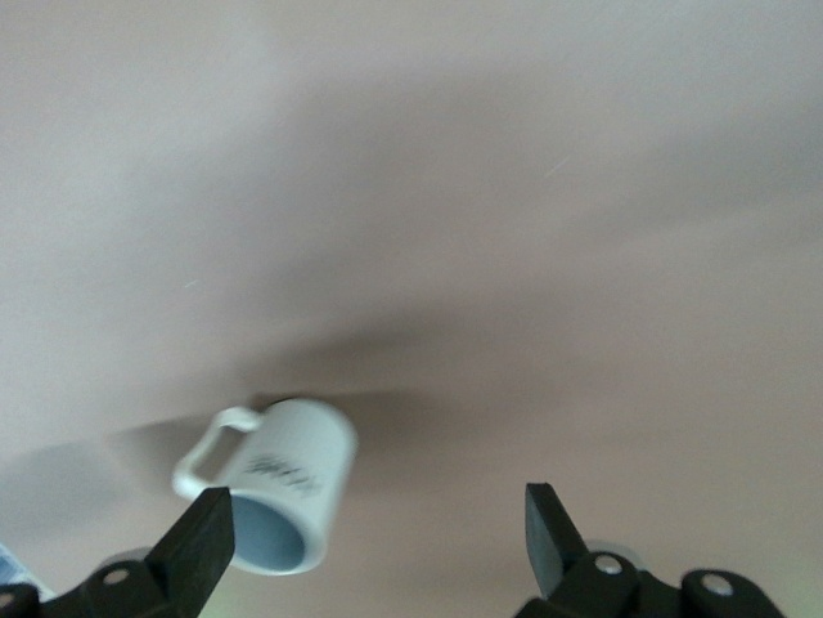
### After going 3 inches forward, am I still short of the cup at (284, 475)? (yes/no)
yes

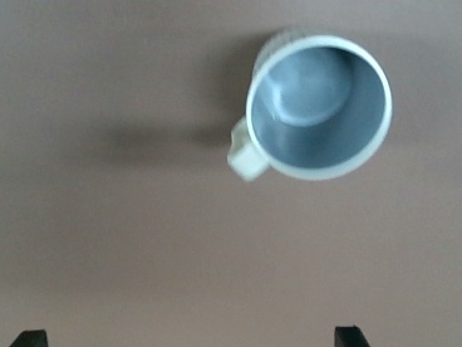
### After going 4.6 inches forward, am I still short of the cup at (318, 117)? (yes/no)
yes

